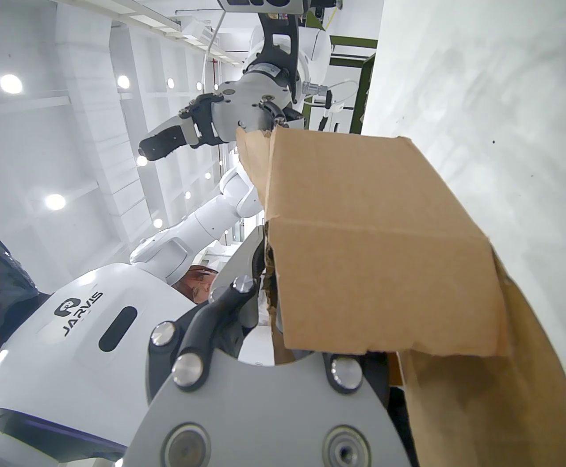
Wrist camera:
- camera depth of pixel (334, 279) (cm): 6.2
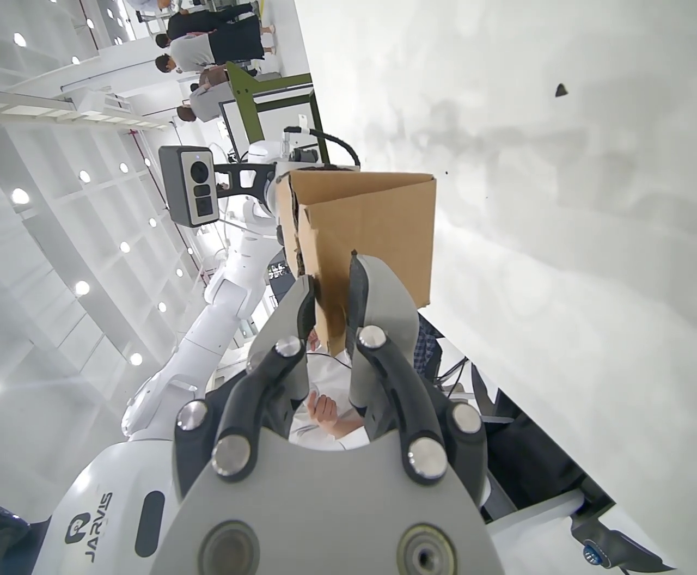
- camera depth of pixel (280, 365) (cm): 7.9
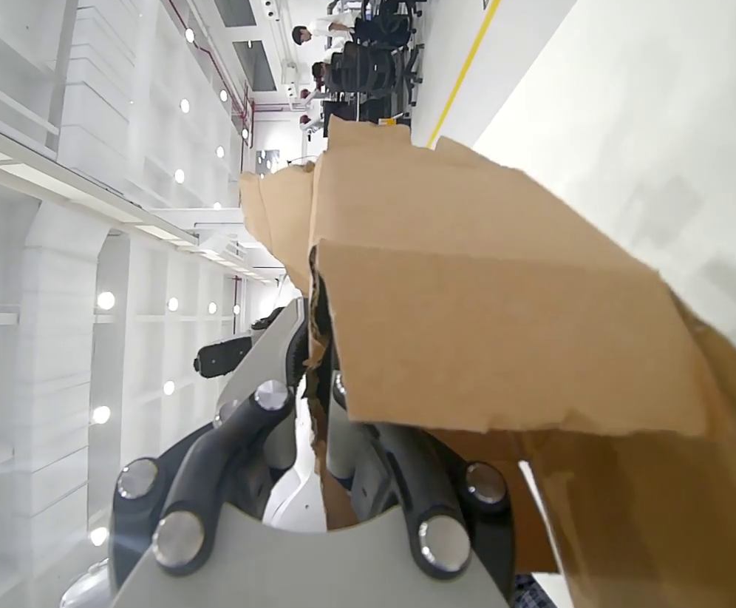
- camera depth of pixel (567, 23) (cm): 32.0
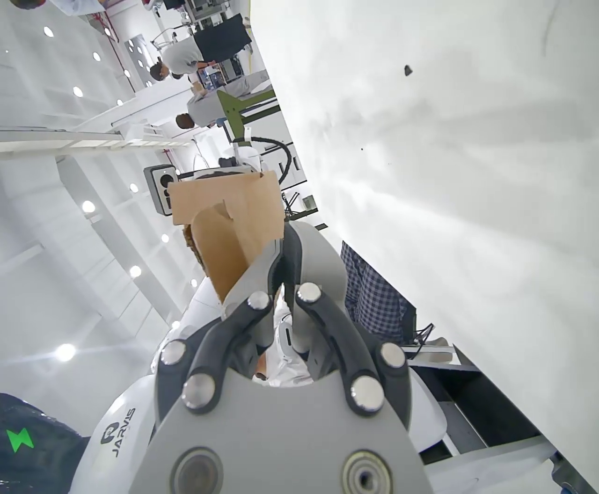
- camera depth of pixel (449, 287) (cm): 23.0
